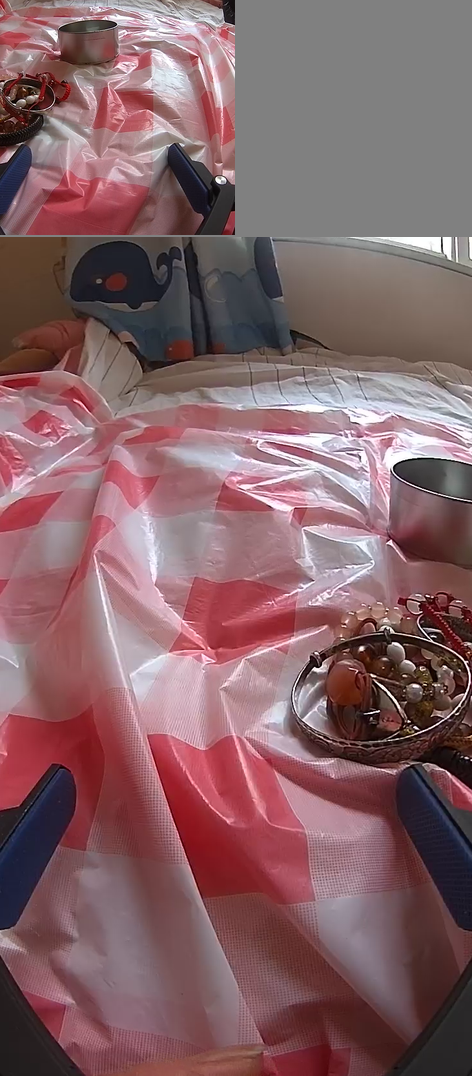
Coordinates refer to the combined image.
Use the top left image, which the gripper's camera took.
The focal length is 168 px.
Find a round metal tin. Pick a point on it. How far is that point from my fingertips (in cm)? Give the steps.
Where the fingertips would meet: at (101, 146), depth ~ 12.9 cm
Round metal tin: at (88, 44), depth ~ 22.3 cm
Ahead = object depth - fingertip depth = 22.3 - 12.9 = 9.4 cm
Right of the fingertips ~ -1.7 cm
Down from the fingertips ~ -11.3 cm
Straight-line distance = sqrt(ahead**2 + right**2 + down**2) = sqrt(9.4**2 + (-1.7)**2 + (-11.3)**2) = 14.8 cm
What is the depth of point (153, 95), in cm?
16.8
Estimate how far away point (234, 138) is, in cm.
10.9
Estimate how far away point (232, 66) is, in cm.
18.8
